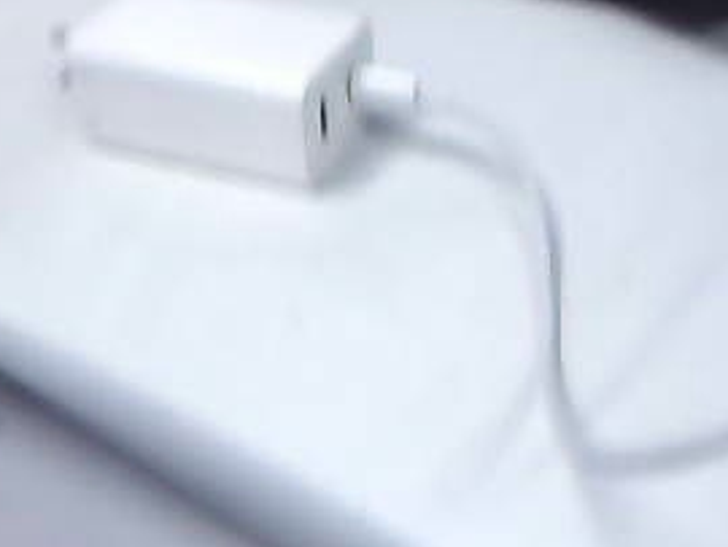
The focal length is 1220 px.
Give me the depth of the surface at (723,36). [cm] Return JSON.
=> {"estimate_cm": 38.1}
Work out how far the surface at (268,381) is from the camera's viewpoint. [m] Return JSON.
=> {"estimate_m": 0.264}
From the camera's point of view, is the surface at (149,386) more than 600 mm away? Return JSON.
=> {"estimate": false}
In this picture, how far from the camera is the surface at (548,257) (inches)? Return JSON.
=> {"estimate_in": 11.5}
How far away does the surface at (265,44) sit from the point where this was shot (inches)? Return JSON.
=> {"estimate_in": 12.5}
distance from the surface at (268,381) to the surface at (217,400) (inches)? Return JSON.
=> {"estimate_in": 0.5}
